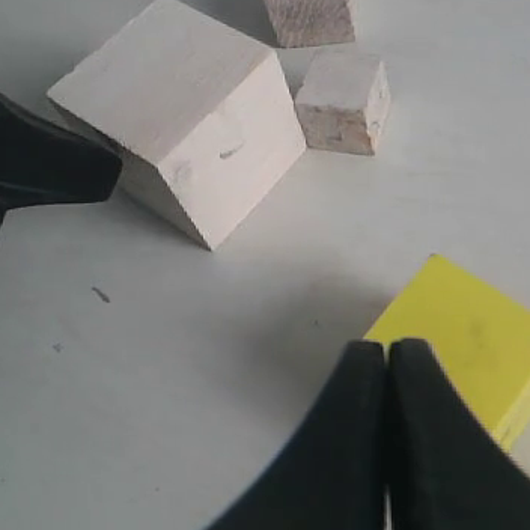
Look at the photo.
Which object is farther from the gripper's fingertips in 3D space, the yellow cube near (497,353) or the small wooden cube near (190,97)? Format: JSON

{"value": "small wooden cube"}

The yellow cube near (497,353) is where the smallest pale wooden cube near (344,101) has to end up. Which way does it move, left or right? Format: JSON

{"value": "right"}

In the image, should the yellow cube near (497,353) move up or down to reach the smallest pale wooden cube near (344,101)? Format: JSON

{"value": "up"}

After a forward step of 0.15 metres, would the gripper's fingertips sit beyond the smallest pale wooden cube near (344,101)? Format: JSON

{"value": false}

